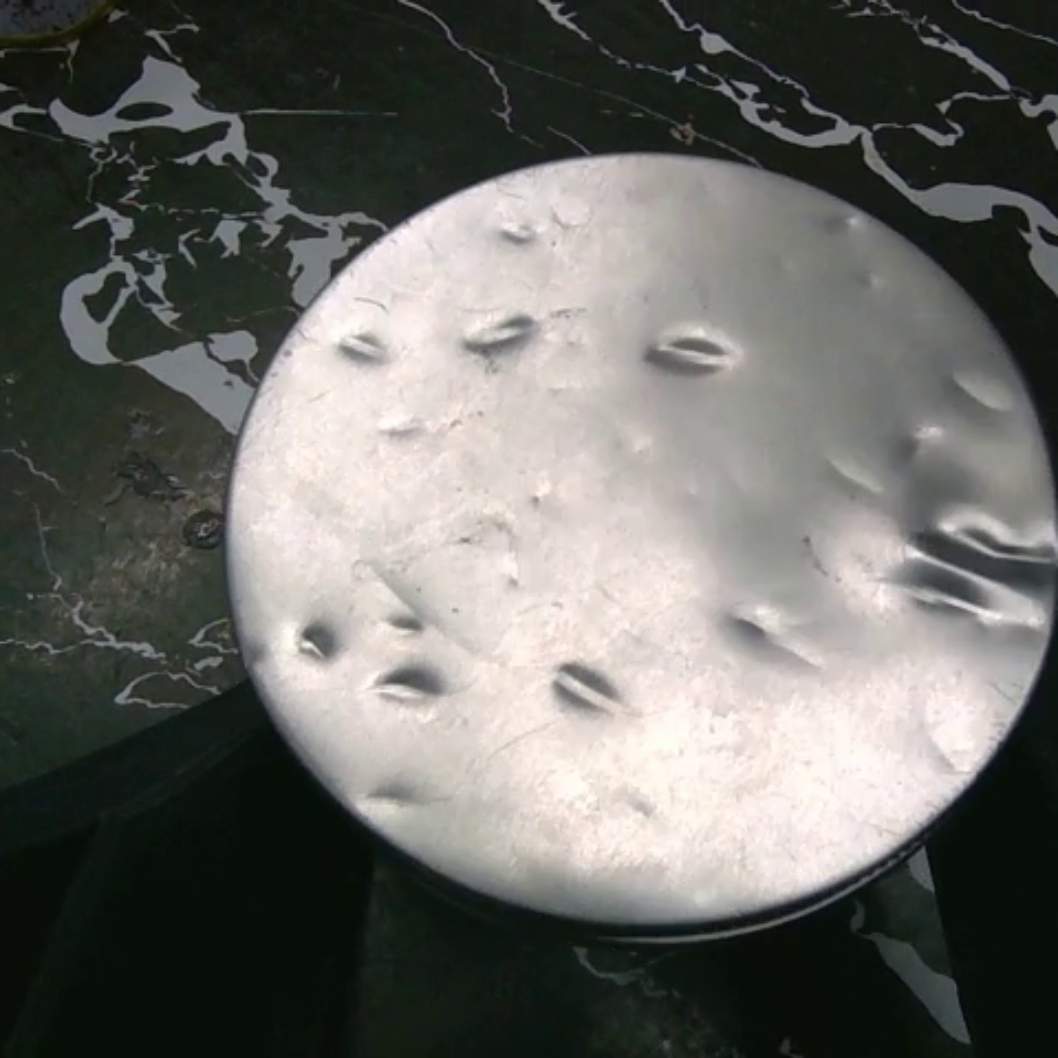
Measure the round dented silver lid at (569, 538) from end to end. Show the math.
True span ≈ 7.8 cm
Endpoints: (230, 538), (1056, 538)
Apparent span = 1056 − 230 = 826 px
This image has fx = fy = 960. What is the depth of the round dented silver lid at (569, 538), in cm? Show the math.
Distance from the camera = focal length × true span / apparent span = 960 × 7.8 / 826 = 9.1 cm
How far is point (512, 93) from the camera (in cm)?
20.8
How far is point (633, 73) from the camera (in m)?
0.22
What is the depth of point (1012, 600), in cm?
8.8
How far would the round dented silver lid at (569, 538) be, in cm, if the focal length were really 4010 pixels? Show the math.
Distance from the camera = focal length × true span / apparent span = 4010 × 7.8 / 826 = 37.9 cm
